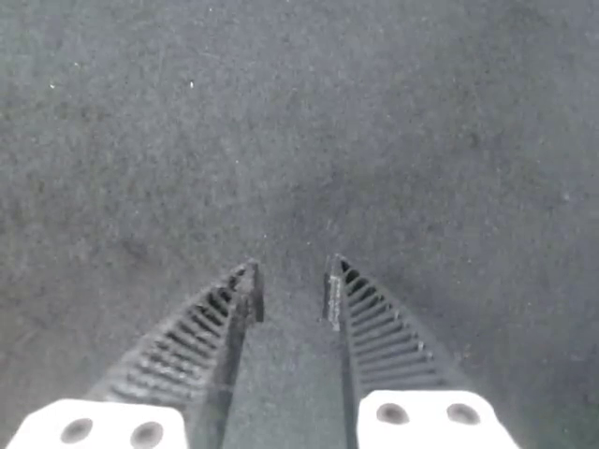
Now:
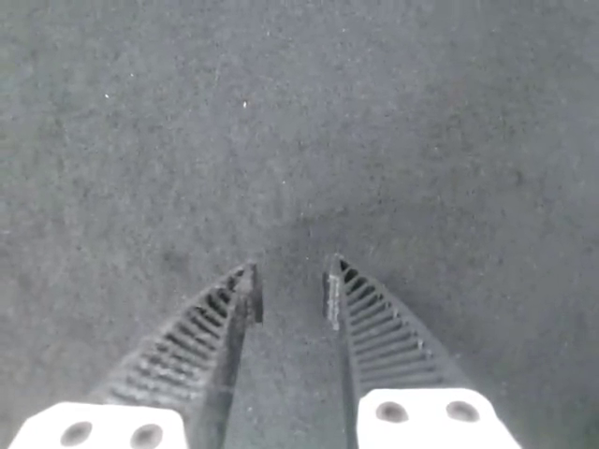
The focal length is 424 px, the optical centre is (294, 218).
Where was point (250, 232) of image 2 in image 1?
[207, 214]
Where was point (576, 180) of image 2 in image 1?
[531, 140]
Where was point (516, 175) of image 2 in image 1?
[470, 139]
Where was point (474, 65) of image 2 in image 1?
[423, 29]
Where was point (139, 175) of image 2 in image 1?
[92, 164]
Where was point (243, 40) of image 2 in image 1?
[186, 19]
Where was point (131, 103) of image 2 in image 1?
[78, 92]
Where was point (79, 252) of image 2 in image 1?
[39, 245]
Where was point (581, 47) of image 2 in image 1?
out of view
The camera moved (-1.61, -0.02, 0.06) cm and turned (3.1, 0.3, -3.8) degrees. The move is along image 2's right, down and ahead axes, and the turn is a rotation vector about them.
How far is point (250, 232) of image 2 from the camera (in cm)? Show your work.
Same point in image 1: (207, 214)
Lens distortion: small
Corrected for the turn = (207, 214) rotated by (-3.1, -0.3, 3.8) degrees = (204, 231)
Disparity in x = 204 - 250 = -46 px
Pixels from centre = 204 - 294 = -90 px
Depth = (focal length * move right - pixels from centre * move ahead) / disparity = (424 * (-1.61) - (-90) * 0.06) / (-46) = (-682.64 - (-5.4)) / (-46) = -677.24 / (-46) = 14.7 cm
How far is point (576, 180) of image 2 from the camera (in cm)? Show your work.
Same point in image 1: (531, 140)
Lens distortion: small
Corrected for the turn = (531, 140) rotated by (-3.1, -0.3, 3.8) degrees = (530, 179)
Disparity in x = 530 - 576 = -46 px
Pixels from centre = 530 - 294 = 236 px
Depth = (focal length * move right - pixels from centre * move ahead) / disparity = (424 * (-1.61) - 236 * 0.06) / (-46) = (-682.64 - 14.16) / (-46) = -696.8 / (-46) = 15.1 cm
